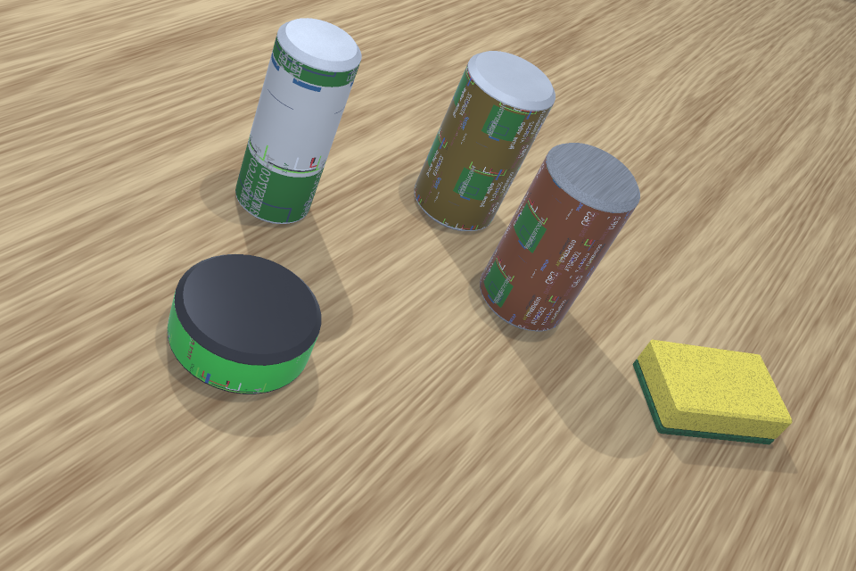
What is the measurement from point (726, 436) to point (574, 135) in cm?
33.9

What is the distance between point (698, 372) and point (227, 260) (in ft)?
1.07

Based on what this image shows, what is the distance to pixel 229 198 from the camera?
64.2cm

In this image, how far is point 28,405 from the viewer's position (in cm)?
48.0

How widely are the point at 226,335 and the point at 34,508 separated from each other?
12.9 centimetres

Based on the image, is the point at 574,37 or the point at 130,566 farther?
the point at 574,37

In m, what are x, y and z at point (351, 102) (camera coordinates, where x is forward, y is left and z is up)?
(0.777, 0.064, 0.153)

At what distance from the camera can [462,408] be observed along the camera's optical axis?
582 mm

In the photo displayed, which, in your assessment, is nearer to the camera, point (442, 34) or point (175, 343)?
point (175, 343)

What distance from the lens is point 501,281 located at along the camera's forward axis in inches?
25.01

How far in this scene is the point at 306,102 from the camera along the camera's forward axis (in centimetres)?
56.8

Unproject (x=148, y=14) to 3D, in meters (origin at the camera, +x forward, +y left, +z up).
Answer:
(0.764, 0.229, 0.222)

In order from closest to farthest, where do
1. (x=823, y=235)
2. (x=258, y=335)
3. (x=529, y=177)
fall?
(x=258, y=335) < (x=529, y=177) < (x=823, y=235)

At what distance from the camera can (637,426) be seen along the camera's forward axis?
0.62 metres

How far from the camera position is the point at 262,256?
0.61 metres

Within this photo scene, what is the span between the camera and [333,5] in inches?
34.62

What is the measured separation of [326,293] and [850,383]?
1.411 ft
